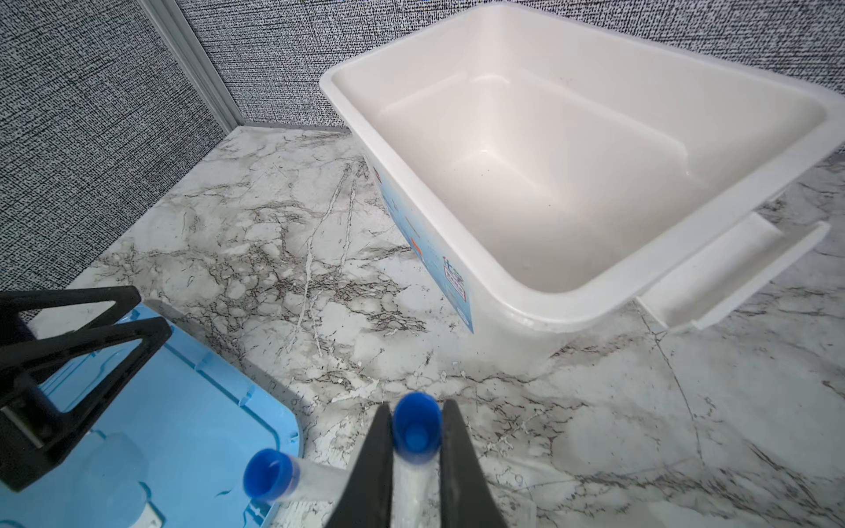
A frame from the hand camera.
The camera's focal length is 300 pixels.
Q1. Nudge the blue cap at (418, 419) a little leftward in the picture: are the tube at (280, 477) and the blue cap at (418, 419) then further apart or closer together?
A1. closer together

Q2. To set a cup at the far left of the pair in the image, next to which object should it go, the blue cap at (418, 419) or the tube at (280, 477)?
A2. the tube

